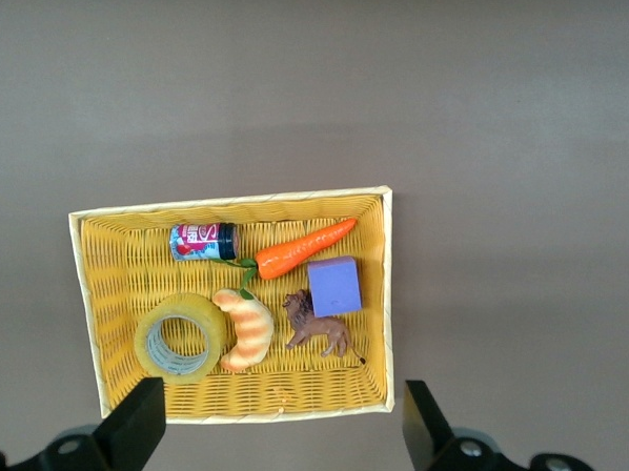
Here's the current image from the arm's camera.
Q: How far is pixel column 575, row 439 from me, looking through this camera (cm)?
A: 59.8
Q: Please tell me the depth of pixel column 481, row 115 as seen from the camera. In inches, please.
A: 21.2
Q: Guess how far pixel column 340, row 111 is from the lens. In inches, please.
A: 21.2
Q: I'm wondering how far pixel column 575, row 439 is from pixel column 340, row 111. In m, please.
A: 0.593
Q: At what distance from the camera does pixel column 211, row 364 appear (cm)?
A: 53.1
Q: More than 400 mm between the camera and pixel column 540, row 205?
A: yes
